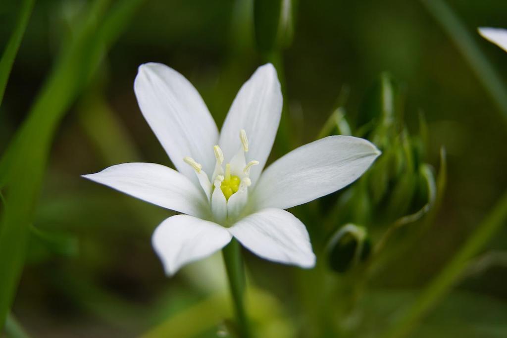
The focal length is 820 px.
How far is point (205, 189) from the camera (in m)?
0.101
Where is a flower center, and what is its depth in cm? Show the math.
Location: (227, 181)
Edge pixels: (219, 223), (241, 129)
Span in the image = sqrt((241 - 219)**2 + (223 - 129)**2) = 97 px
Real span ~ 1.2 cm
Distance from the camera = focal length * real span / span in the image = 820 * 1.2 / 97 = 10.1 cm
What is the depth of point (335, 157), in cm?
9.4
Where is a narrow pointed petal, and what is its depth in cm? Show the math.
Location: (314, 171)
Edge pixels: (252, 197), (375, 146)
Span in the image = sqrt((375 - 252)**2 + (197 - 146)**2) = 133 px
Real span ~ 1.5 cm
Distance from the camera = focal length * real span / span in the image = 820 * 1.5 / 133 = 9.2 cm
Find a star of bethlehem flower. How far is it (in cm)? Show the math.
Location: (229, 170)
Edge pixels: (83, 176), (347, 184)
Span in the image = sqrt((347 - 83)**2 + (184 - 176)**2) = 264 px
Real span ~ 3.2 cm
Distance from the camera = focal length * real span / span in the image = 820 * 3.2 / 264 = 9.9 cm
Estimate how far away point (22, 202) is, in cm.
9.3
